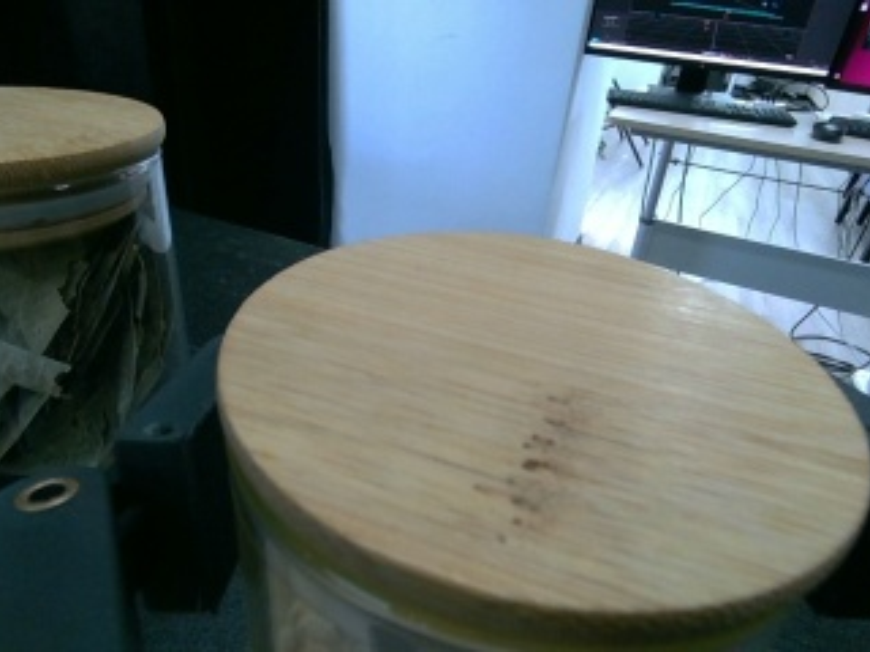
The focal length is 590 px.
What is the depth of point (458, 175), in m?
1.786
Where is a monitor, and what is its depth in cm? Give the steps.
Pixel: (757, 36)
Endpoints: (585, 46), (838, 46)
Span in pixels = 838 - 585 = 253 px
Real span ≈ 60.4 cm
Depth = focal length * real span / span in pixels = 590 * 60.4 / 253 = 140.9 cm
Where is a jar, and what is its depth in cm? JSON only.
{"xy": [23, 324], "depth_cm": 11.7}
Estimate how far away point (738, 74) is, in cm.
157.5
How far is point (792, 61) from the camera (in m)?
1.469
